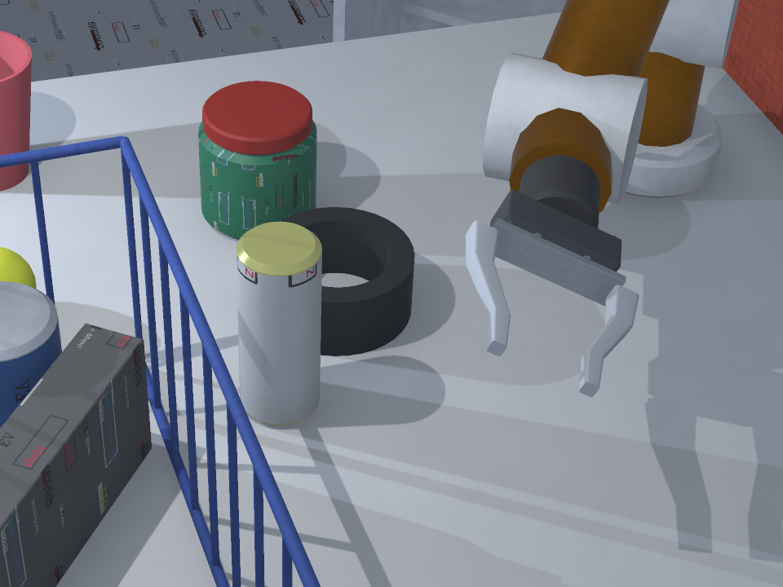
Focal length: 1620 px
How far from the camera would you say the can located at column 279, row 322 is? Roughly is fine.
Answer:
About 1.00 meters from the camera.
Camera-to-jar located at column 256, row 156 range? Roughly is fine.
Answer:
1.17 meters, roughly.
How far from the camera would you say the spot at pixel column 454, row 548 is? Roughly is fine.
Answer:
It's roughly 0.99 meters from the lens.
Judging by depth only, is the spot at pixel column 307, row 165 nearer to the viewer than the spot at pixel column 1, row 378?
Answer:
no
